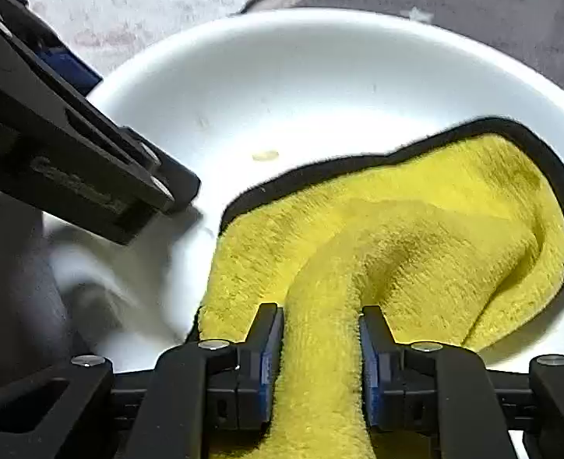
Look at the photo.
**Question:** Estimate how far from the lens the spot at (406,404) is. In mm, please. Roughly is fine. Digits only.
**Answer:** 94

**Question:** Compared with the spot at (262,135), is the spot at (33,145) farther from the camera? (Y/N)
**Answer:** N.

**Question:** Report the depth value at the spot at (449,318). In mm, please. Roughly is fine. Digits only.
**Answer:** 160

